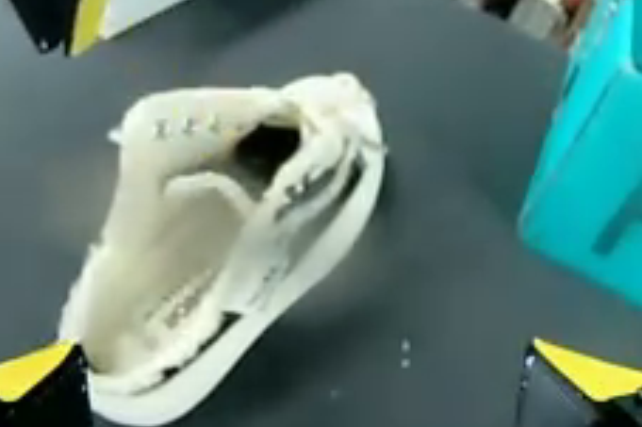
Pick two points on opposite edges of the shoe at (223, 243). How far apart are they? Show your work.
Physical size ≈ 12.0 cm
Endpoints: (116, 136), (288, 308)
Size in the image = √((288 - 116)² + (308 - 136)²) = 243 px
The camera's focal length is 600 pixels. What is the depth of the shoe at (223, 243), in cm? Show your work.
Depth = focal length × physical size / size in the image = 600 × 12.0 / 243 = 29.6 cm
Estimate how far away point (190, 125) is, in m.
0.313
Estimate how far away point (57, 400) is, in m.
0.095
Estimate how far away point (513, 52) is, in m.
0.580
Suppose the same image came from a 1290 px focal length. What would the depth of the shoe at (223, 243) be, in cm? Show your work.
Depth = focal length × physical size / size in the image = 1290 × 12.0 / 243 = 63.7 cm
